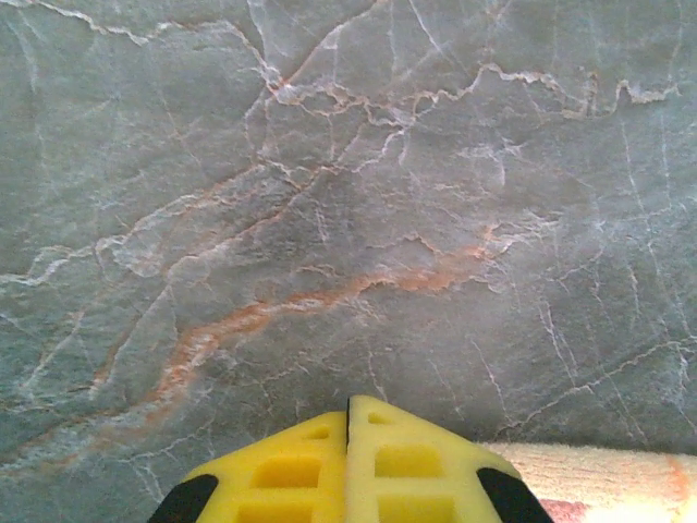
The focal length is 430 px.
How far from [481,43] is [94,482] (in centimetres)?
13.2

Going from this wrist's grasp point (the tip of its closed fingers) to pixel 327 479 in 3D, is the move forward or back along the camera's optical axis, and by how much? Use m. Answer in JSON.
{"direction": "back", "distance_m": 0.031}

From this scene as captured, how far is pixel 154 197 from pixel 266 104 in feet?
0.102

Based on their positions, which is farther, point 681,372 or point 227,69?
point 681,372

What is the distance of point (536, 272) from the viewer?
0.104 meters

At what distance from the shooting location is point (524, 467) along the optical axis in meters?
0.109

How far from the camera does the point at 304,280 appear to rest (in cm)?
9.7

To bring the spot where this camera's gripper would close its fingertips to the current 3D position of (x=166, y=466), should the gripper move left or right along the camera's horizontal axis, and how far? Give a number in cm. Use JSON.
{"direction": "left", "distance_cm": 4.2}

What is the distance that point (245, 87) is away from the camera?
90 mm

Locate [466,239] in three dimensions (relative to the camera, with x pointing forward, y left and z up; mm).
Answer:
(100, -29, 5)

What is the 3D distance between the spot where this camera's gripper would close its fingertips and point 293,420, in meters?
0.015

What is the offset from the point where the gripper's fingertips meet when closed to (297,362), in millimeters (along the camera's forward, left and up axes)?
(5, 12, 12)

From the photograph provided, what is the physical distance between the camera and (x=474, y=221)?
10.0 cm

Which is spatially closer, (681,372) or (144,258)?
(144,258)

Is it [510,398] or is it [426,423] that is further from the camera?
[510,398]

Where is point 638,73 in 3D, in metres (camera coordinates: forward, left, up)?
(0.100, -0.070, 0.045)

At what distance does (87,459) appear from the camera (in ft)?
0.314

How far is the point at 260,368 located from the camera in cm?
9.8

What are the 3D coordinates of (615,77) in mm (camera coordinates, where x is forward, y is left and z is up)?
(100, -64, 43)

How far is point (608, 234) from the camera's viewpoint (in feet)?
0.344

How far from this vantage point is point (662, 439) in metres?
0.114

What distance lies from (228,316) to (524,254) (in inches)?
2.79

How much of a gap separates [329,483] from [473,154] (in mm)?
74

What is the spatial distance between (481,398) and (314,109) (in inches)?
3.12

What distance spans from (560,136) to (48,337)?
12.3 centimetres
